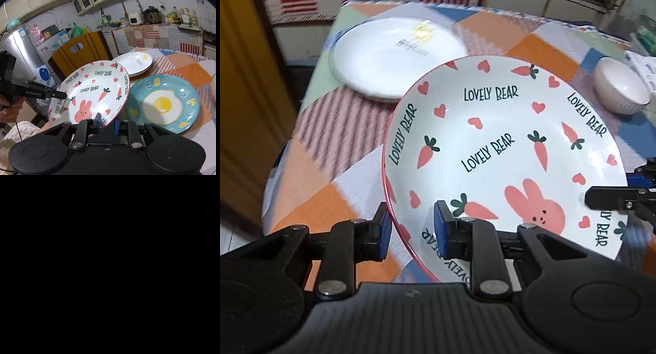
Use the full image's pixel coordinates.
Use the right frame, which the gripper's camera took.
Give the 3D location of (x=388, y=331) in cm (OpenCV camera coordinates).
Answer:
(-0.9, 3.2, 5.0)

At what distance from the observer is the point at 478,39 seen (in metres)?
0.466

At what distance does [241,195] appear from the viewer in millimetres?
435

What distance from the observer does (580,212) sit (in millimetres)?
199

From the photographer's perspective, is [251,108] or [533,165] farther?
[251,108]

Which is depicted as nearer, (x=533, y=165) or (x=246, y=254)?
(x=246, y=254)

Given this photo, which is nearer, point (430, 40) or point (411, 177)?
point (411, 177)

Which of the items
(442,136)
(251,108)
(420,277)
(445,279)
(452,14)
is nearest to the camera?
(445,279)

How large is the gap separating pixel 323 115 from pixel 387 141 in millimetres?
217

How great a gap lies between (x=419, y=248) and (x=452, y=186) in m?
0.055

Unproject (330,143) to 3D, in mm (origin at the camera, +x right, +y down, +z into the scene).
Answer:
(-130, -39, 315)

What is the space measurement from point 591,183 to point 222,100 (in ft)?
1.803

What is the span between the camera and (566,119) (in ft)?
0.724

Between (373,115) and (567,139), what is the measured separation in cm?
23.7

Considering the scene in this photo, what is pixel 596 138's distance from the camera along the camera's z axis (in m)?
0.213

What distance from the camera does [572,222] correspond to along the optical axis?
0.643 feet

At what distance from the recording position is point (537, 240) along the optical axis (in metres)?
0.089

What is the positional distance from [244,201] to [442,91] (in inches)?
18.59

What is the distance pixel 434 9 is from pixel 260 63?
388 millimetres

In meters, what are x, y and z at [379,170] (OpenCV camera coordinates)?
(-0.066, -0.007, 0.307)

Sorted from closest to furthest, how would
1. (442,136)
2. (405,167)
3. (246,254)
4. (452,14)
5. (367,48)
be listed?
(246,254) → (405,167) → (442,136) → (367,48) → (452,14)

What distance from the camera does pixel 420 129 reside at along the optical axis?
0.188 metres

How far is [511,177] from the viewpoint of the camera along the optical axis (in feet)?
0.662
